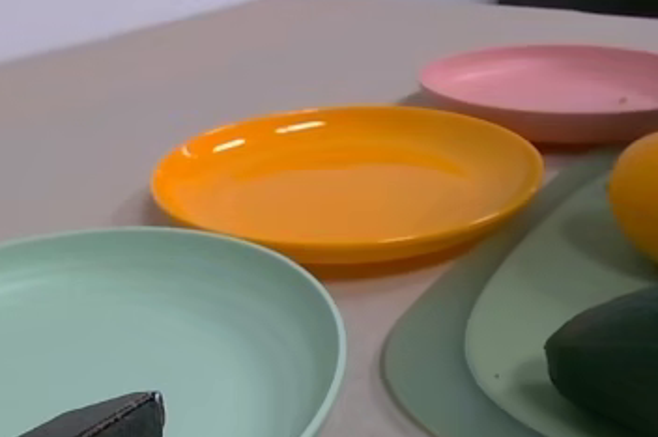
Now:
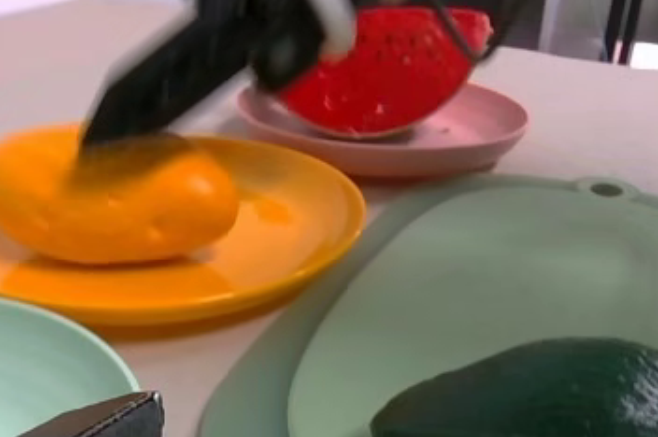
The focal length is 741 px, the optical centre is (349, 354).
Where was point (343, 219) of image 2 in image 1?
[521, 176]
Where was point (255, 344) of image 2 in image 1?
[438, 281]
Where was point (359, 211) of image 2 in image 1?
[537, 170]
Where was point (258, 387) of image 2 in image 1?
[439, 318]
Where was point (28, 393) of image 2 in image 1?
[238, 314]
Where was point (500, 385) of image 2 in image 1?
out of view
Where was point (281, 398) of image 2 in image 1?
[459, 328]
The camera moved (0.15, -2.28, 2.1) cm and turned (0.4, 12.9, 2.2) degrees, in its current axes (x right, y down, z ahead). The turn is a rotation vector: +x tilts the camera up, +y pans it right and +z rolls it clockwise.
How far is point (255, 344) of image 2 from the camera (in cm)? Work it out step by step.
Same point in image 1: (438, 281)
Lens distortion: small
Corrected for the turn = (438, 281) rotated by (-0.4, -12.9, -2.2) degrees = (268, 286)
Disparity in y = 286 - 344 = -58 px
Pixels from centre = 286 - 354 = -68 px
Depth = (focal length * move down - pixels from centre * move ahead) / disparity = (741 * (-2.28) - (-68) * 2.1) / (-58) = (-1689.48 - (-142.8)) / (-58) = -1546.68 / (-58) = 26.7 cm
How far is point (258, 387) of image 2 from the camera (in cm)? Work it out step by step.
Same point in image 1: (439, 318)
Lens distortion: small
Corrected for the turn = (439, 318) rotated by (-0.4, -12.9, -2.2) degrees = (270, 323)
Disparity in y = 323 - 387 = -64 px
Pixels from centre = 323 - 354 = -31 px
Depth = (focal length * move down - pixels from centre * move ahead) / disparity = (741 * (-2.28) - (-31) * 2.1) / (-64) = (-1689.48 - (-65.1)) / (-64) = -1624.38 / (-64) = 25.4 cm
